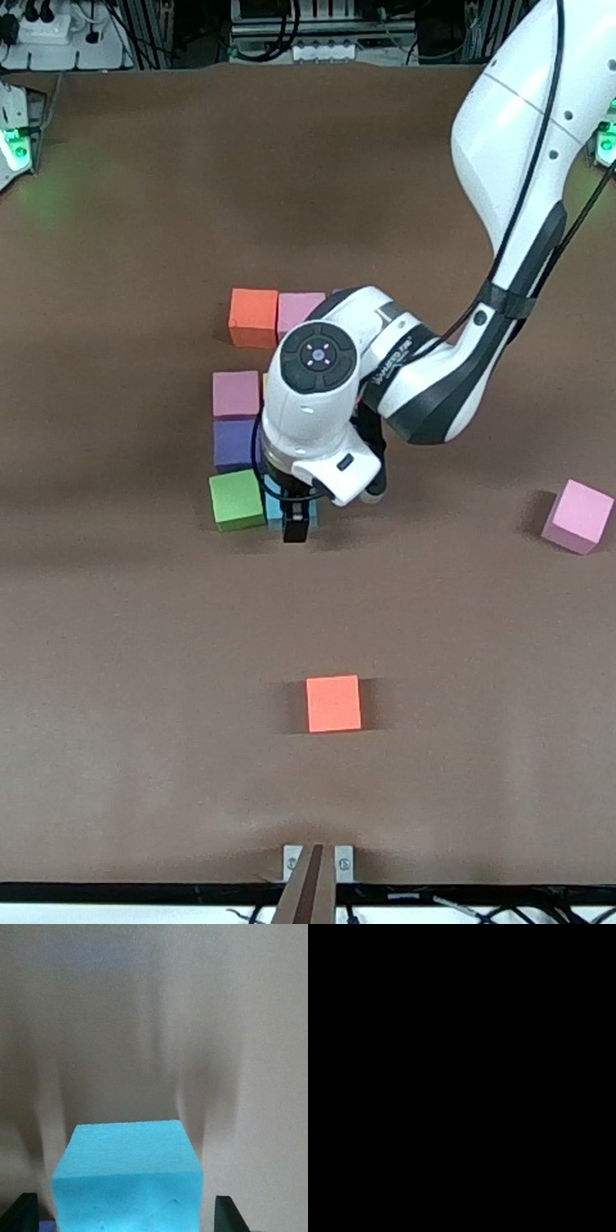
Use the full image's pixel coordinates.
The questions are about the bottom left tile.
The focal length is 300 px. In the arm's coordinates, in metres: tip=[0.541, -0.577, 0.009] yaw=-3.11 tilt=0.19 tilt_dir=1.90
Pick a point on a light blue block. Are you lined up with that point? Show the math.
Light blue block: at (128, 1195)
Where the gripper would land: (127, 1211)
Gap right in the picture: about 0.001 m
Gap up in the picture: about 0.038 m
Picture right, in the arm's axes = (cos(yaw), sin(yaw)) = (cos(-3.11), sin(-3.11)) = (-1.000, -0.032)
Picture up, in the arm's axes = (-sin(yaw), cos(yaw)) = (0.032, -1.000)
Move = gap right * picture right + gap up * picture up = 0.001 * (-1.000, -0.032) + 0.038 * (0.032, -1.000) = (0.000, -0.038) m
New position = tip + move = (0.541, -0.577) + (0.000, -0.038) = (0.541, -0.615) m
Distance to move = sqrt(0.000^2 + (-0.038)^2) = 0.038 m
Lined up (within 0.02 m)? 0.038 >= 0.02, so no
